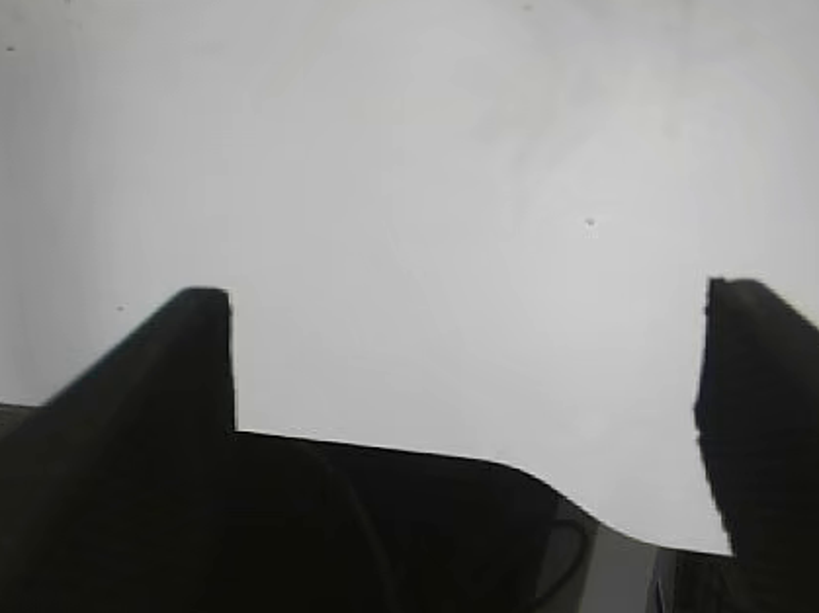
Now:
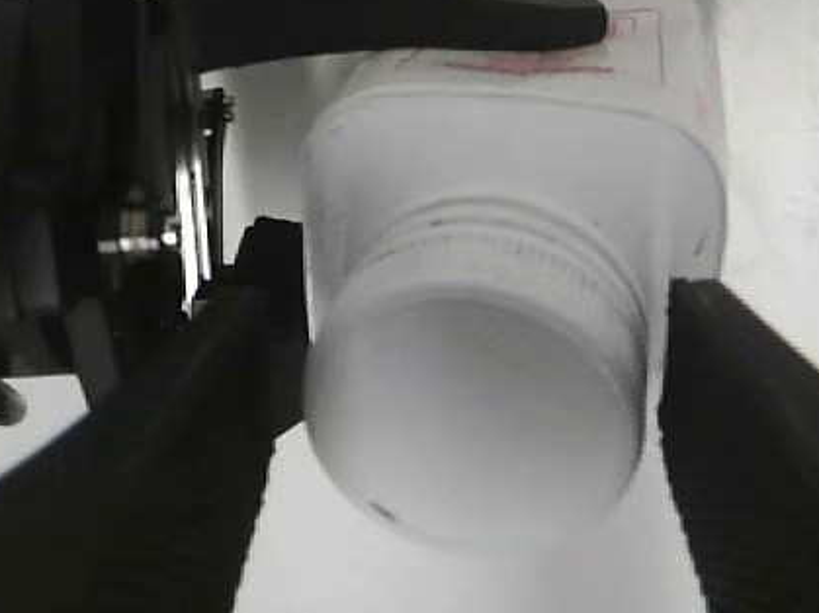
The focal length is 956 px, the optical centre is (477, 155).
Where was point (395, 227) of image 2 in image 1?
out of view
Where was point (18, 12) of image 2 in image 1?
out of view
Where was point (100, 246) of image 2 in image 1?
out of view
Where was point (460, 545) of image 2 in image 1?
out of view
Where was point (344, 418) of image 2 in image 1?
out of view
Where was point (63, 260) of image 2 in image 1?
out of view
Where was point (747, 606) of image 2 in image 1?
on the gripper
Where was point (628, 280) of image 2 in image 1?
out of view
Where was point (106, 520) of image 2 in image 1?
on the gripper
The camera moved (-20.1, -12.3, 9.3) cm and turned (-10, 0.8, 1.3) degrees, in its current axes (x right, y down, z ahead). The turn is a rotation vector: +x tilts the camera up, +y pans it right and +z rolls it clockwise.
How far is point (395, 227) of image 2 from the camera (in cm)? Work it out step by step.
In image 1: out of view, so can't triangulate
Depth by eye ≈ 11.8 cm
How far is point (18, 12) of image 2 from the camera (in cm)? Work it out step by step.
In image 1: out of view, so can't triangulate
Depth by eye ≈ 14.7 cm
